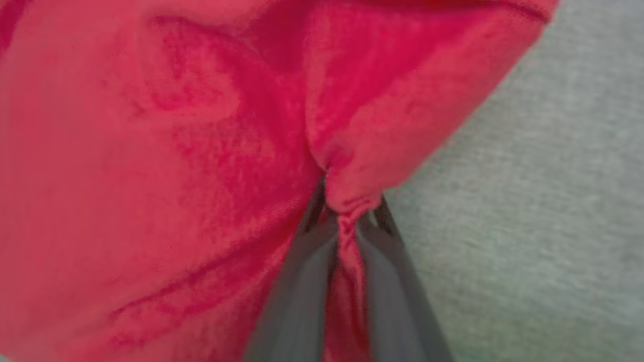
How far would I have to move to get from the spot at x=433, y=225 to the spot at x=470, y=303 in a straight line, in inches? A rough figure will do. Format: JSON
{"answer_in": 1}
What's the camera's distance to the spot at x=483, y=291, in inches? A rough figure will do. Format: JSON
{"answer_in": 4}
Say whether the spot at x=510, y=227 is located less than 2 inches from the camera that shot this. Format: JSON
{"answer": false}
